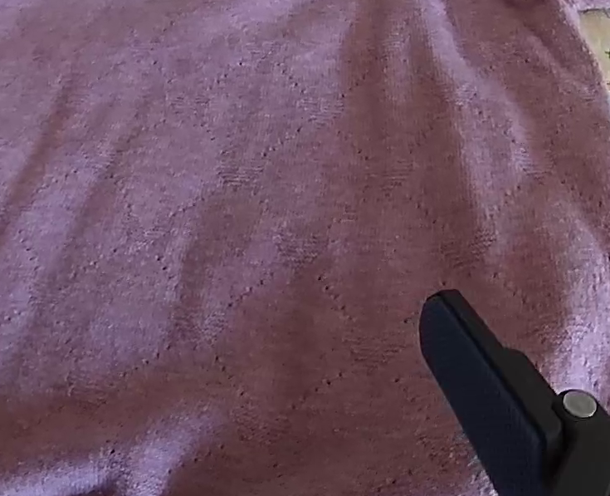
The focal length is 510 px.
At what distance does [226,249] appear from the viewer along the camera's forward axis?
0.717 ft

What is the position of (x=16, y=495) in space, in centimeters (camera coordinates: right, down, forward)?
(-10.2, 10.2, 15.7)

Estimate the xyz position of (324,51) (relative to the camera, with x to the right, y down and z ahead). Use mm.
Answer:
(13, -106, 265)

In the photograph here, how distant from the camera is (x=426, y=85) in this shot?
24.1 cm

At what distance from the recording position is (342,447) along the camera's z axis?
0.174 metres

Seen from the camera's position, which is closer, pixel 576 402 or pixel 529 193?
pixel 576 402

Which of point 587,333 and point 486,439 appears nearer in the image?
point 486,439

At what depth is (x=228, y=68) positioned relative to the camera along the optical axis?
0.858 feet

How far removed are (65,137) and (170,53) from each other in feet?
0.253

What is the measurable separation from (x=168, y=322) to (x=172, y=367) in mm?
20

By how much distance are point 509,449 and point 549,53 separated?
0.231m

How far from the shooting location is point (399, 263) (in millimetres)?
206

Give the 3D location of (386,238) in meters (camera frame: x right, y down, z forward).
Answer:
(0.034, -0.003, 0.212)

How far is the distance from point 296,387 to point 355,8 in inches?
8.44

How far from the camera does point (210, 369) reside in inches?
7.78

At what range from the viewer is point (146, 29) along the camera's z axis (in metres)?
0.273

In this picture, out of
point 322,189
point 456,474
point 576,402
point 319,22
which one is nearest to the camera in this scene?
point 576,402

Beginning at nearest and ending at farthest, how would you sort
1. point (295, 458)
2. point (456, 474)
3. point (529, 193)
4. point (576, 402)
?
point (576, 402), point (456, 474), point (295, 458), point (529, 193)

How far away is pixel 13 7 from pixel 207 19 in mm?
161

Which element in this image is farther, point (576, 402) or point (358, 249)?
point (358, 249)

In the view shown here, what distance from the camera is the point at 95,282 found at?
0.212 metres

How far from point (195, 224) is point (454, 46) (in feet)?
0.546

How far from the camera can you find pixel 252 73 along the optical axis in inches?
10.23
